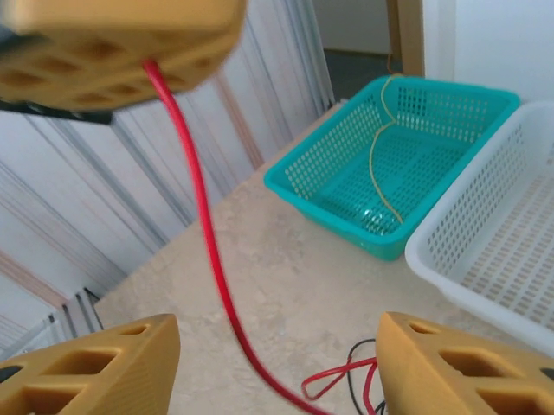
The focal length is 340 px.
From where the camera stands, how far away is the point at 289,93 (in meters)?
0.847

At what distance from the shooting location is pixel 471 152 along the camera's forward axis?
1.528ft

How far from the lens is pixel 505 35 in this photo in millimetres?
573

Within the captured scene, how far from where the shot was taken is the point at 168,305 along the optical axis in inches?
23.34

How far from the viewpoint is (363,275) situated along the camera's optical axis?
50.9cm

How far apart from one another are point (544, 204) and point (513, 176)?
2.16 inches

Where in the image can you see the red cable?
(205, 226)

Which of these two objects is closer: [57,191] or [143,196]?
[57,191]

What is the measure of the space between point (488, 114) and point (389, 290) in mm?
339

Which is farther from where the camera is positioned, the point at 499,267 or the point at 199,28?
the point at 499,267

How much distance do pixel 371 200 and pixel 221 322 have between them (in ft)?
1.069

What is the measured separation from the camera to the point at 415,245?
393mm

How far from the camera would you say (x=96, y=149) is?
61.8 cm

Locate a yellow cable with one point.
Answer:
(370,165)

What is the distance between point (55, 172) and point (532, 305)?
73.3 centimetres

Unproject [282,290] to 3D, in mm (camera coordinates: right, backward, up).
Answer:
(12, -538, -133)

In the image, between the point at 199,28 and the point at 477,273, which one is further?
the point at 477,273

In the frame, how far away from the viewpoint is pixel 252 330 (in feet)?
1.658

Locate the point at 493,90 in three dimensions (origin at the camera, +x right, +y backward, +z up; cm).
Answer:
(34.9, -53.9, 18.4)
